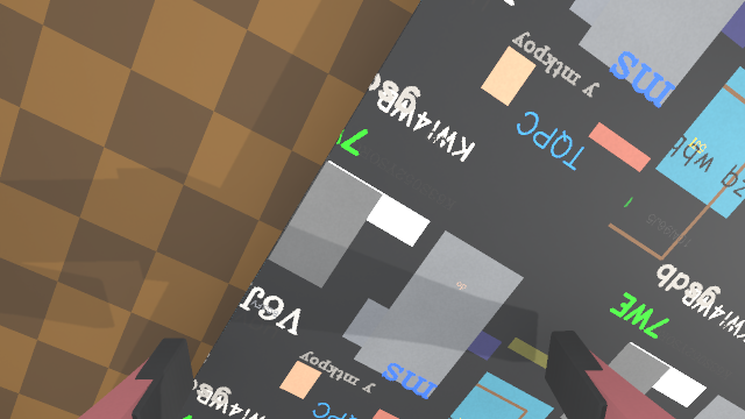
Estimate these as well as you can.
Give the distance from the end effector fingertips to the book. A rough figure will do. 2 inches.
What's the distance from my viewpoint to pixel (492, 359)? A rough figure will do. 5 inches.
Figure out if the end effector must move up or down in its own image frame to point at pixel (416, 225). Up.
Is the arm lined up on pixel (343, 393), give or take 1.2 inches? Yes.
